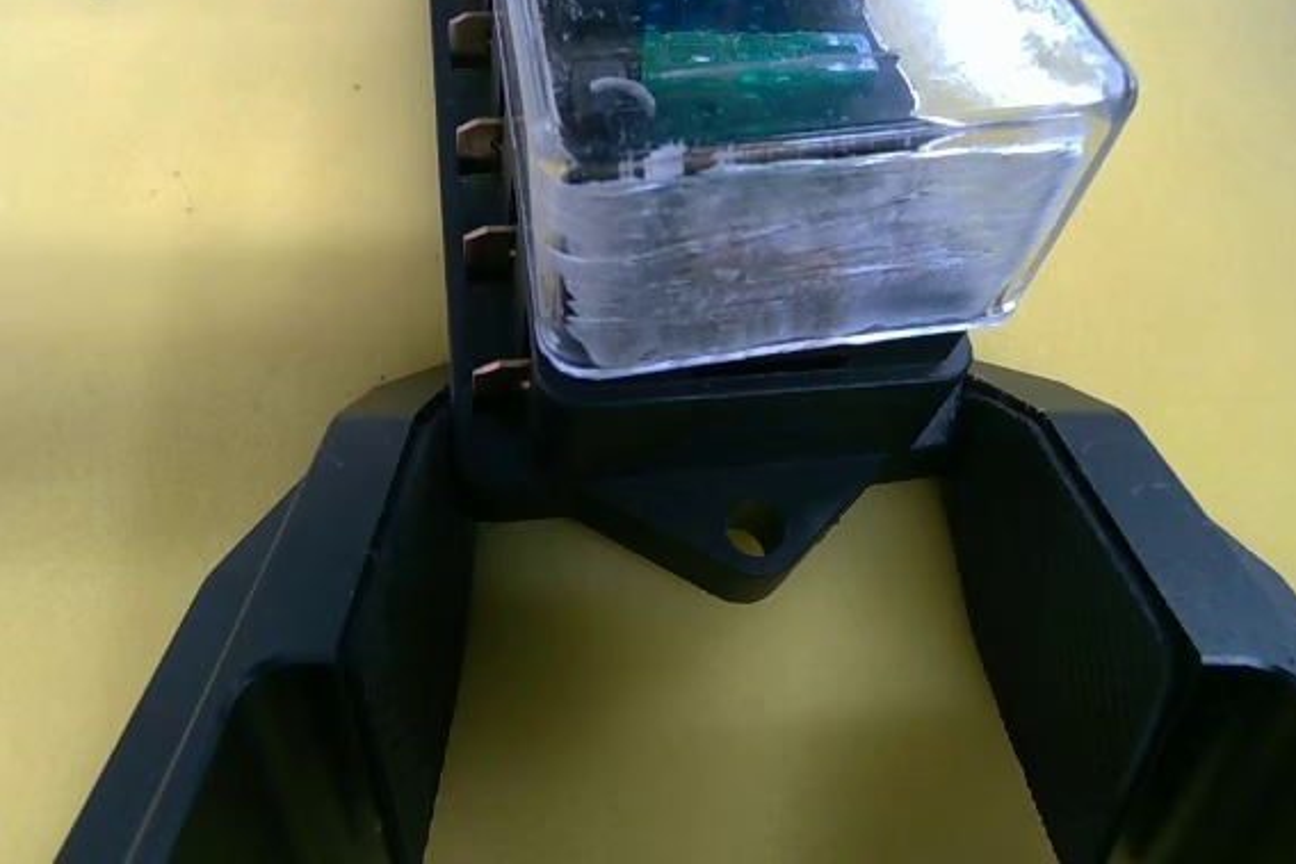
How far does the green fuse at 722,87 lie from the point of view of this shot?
Approximately 6.8 centimetres.
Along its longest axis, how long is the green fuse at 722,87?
Best guess, 1.7 centimetres.
